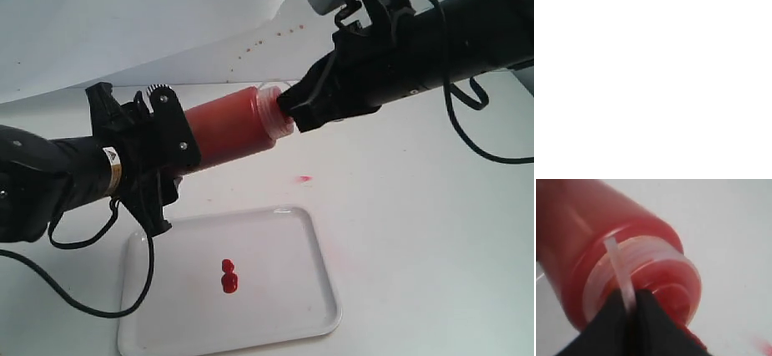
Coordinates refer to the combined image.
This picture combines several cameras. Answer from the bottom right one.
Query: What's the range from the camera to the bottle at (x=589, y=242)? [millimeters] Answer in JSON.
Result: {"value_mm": 132}
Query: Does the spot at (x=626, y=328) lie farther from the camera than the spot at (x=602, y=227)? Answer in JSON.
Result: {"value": false}
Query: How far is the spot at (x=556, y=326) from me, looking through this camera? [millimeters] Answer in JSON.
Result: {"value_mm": 371}
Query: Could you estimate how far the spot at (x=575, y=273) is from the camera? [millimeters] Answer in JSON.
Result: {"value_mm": 132}
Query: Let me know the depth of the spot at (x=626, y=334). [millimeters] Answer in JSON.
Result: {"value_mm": 99}
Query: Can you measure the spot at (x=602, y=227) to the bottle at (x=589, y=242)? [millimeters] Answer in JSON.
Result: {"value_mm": 9}
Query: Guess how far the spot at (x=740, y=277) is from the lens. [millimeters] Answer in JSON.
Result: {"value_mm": 394}
